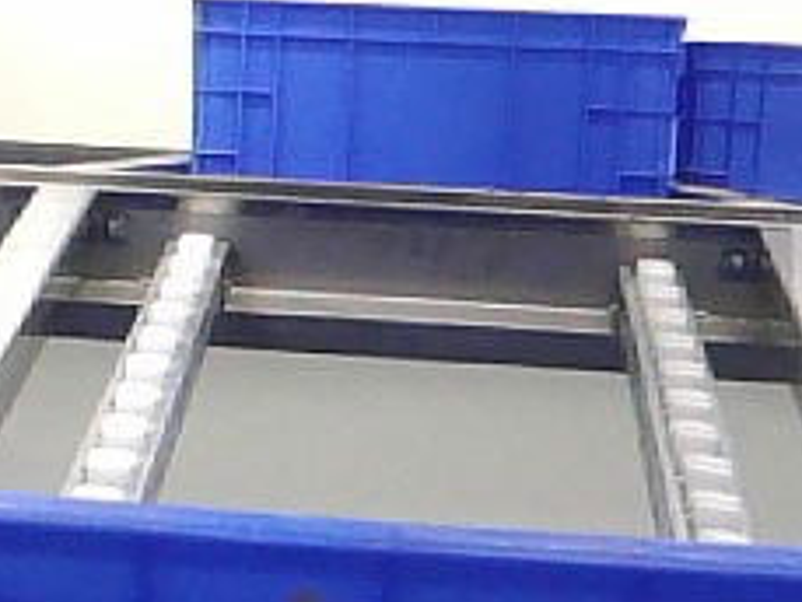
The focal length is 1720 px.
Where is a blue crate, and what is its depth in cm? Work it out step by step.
Location: (460, 96)
Edges: (198, 88), (674, 106)
Size in the image = √((674 - 198)² + (106 - 88)²) = 476 px
True size ≈ 41.5 cm
Depth = focal length · true size / size in the image = 1720 · 41.5 / 476 = 150.0 cm
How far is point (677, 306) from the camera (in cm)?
107.9
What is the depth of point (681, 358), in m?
1.00
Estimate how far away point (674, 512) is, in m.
0.85
